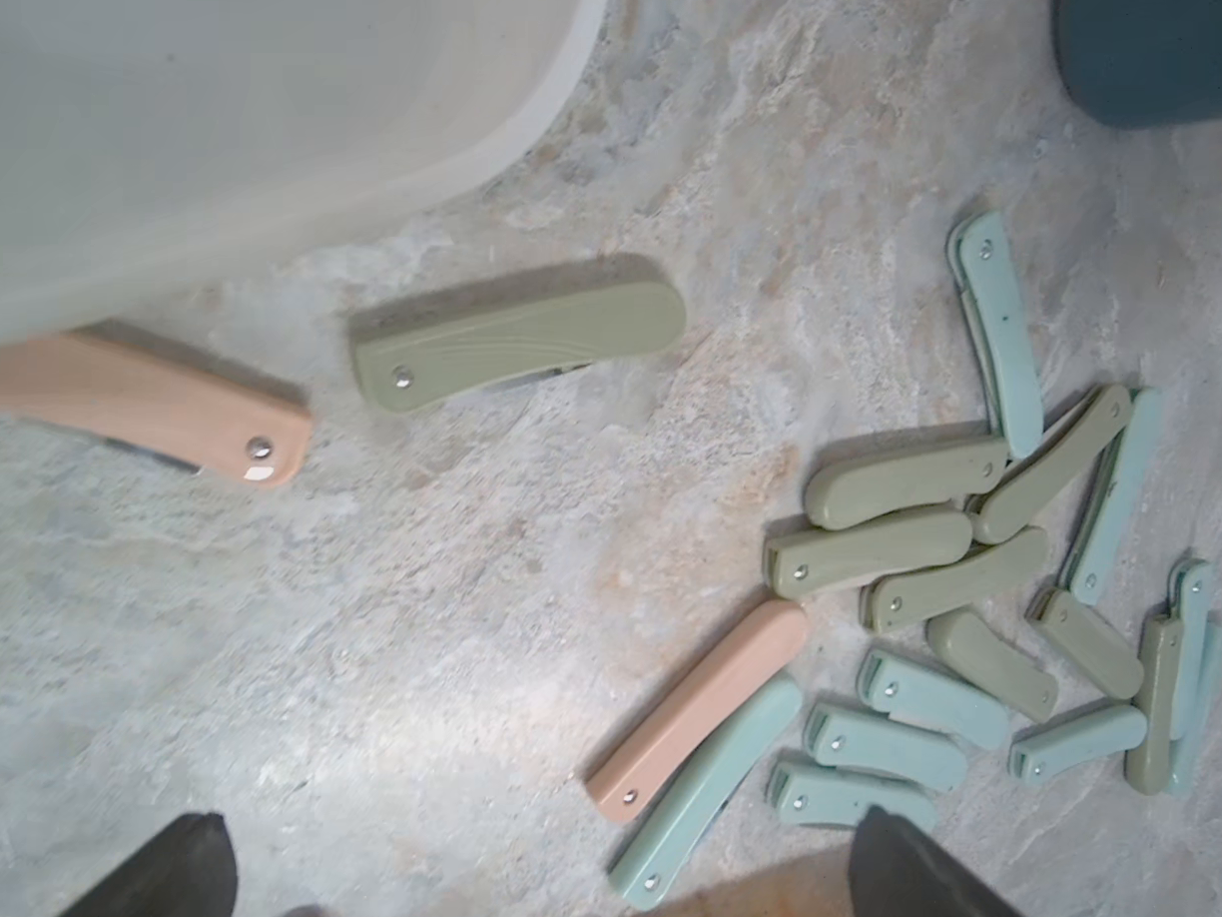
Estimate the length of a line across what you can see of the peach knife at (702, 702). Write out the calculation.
Real span ≈ 9.5 cm
Endpoints: (600, 812), (796, 603)
Apparent span = sqrt((796 - 600)^2 + (812 - 603)^2) = 287 px
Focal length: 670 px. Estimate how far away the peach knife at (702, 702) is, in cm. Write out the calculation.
Depth = focal length * real span / apparent span = 670 * 9.5 / 287 = 22.2 cm
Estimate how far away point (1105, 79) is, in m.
0.238
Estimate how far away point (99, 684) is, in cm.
16.7
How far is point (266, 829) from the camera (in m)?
0.191
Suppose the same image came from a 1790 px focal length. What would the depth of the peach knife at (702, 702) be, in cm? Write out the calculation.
Depth = focal length * real span / apparent span = 1790 * 9.5 / 287 = 59.3 cm
